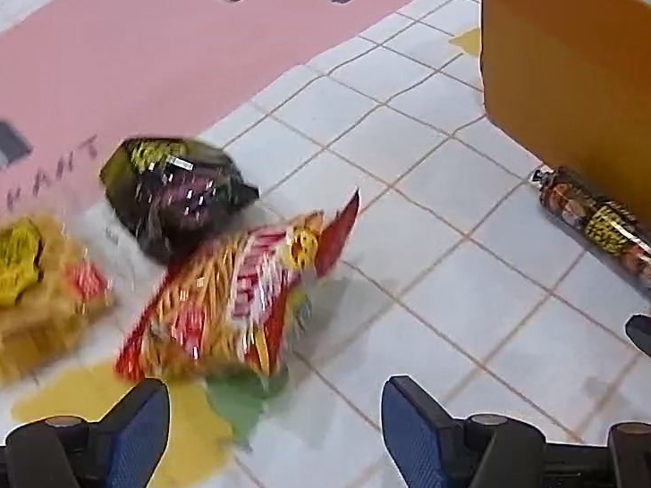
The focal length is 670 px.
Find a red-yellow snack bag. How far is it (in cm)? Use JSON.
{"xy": [232, 304], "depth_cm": 22.9}
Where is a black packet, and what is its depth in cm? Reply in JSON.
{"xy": [177, 190], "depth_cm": 31.0}
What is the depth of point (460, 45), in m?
0.40
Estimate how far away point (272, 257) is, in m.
0.23
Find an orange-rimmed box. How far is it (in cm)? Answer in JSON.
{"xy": [594, 70], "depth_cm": 25.5}
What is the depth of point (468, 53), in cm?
39.6
